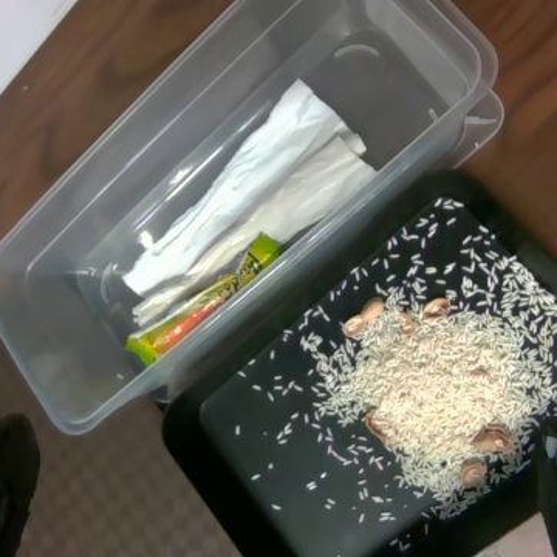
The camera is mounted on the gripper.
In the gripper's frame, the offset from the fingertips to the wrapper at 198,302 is 5.8 cm left, 9.4 cm down and 24.6 cm forward.
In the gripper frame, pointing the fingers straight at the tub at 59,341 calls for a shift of 15.1 cm left and 11.1 cm down.
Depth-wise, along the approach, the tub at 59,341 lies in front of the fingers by 22.0 cm.
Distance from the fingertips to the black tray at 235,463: 29.8 cm.
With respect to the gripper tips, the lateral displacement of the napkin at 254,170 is 1.9 cm left.
